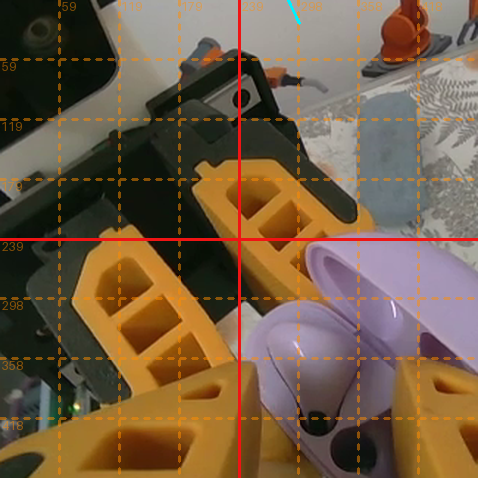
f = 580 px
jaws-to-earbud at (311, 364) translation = left by 0.3 centimeters / up by 0.2 centimeters / forward by 0.3 centimeters
